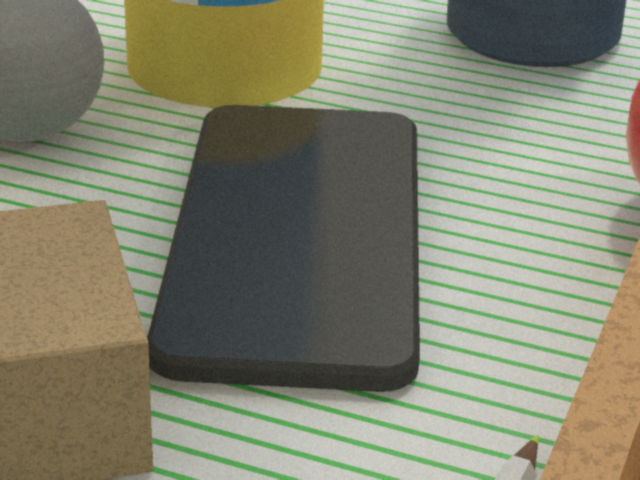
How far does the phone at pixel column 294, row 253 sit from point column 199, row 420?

2.9 inches.

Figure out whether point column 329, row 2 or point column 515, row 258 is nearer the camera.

Point column 515, row 258.

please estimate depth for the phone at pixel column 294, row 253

17.5 inches.

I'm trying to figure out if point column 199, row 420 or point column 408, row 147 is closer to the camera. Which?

Point column 199, row 420.

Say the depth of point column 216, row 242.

17.7 inches.

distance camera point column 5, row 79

19.0 inches.

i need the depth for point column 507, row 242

18.5 inches.

